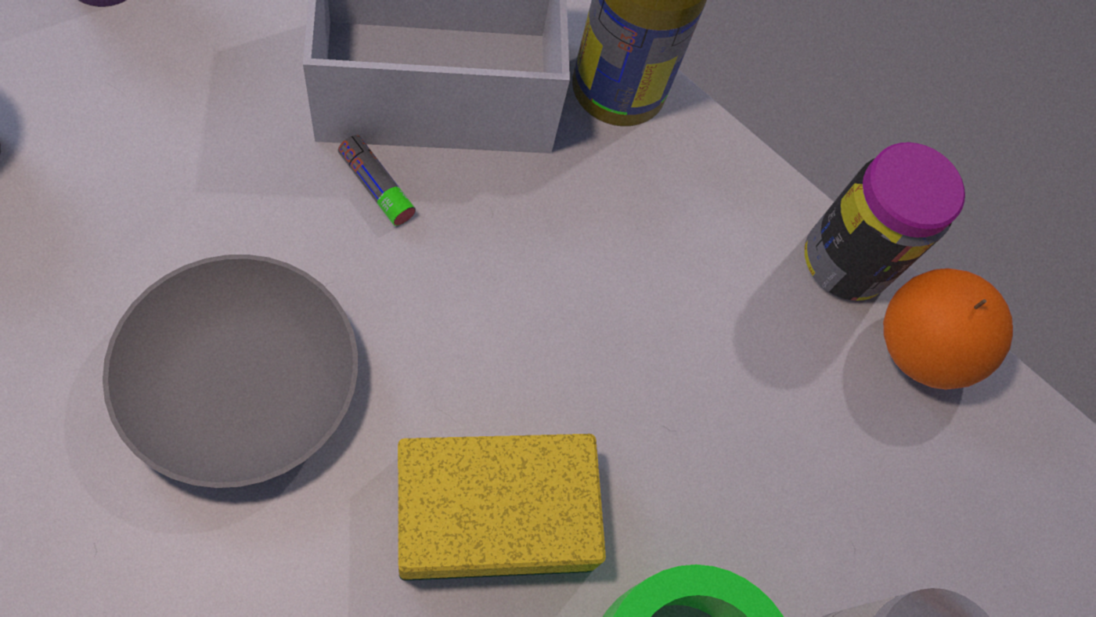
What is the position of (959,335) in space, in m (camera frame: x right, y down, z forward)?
(0.249, 0.016, 0.604)

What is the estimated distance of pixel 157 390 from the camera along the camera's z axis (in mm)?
588

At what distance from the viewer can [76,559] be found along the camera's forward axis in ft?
1.82

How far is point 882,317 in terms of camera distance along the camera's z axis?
67.8 cm

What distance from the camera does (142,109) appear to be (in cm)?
66.6

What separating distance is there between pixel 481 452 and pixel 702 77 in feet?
3.83

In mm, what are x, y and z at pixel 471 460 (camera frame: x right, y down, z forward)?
(-43, 86, 565)

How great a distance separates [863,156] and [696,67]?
0.990 feet

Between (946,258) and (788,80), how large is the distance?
379 millimetres

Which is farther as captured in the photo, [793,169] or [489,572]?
[793,169]

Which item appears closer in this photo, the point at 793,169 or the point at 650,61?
the point at 650,61

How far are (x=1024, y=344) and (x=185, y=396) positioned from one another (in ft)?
4.24

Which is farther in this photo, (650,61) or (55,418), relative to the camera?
(650,61)

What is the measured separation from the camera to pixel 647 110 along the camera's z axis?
698 millimetres

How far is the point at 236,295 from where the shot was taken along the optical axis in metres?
0.61

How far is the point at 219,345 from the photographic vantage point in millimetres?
607

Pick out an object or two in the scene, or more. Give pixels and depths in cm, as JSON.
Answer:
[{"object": "jar", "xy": [884, 221], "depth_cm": 59.1}, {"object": "bowl", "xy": [230, 370], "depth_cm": 60.2}]

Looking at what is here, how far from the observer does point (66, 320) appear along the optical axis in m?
0.60
